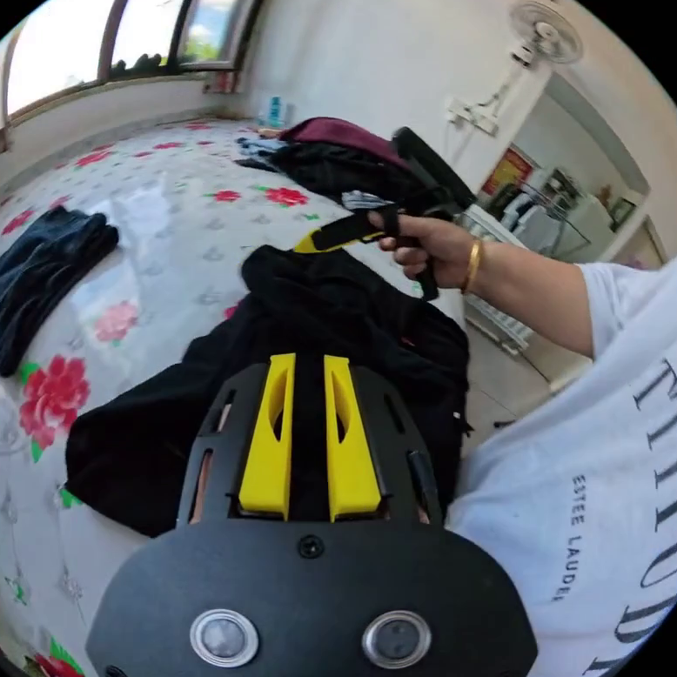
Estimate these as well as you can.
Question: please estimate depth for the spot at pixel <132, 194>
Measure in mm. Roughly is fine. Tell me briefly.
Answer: 487 millimetres.

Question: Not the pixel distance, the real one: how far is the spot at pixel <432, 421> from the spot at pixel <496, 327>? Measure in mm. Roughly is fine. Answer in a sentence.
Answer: I'd say 2293 millimetres.

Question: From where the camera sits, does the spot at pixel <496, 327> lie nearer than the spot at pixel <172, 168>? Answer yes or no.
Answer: No

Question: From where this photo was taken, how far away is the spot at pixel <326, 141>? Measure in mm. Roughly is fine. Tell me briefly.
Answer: 749 millimetres from the camera.

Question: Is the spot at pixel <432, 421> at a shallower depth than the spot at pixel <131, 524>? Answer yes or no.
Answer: No

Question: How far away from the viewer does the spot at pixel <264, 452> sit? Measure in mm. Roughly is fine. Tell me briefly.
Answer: Roughly 69 millimetres from the viewpoint.

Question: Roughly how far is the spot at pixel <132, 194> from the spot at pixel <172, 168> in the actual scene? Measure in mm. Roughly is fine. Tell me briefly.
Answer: Around 241 millimetres.

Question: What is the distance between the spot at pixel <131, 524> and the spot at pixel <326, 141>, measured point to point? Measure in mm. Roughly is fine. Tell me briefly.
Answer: Approximately 1115 millimetres.

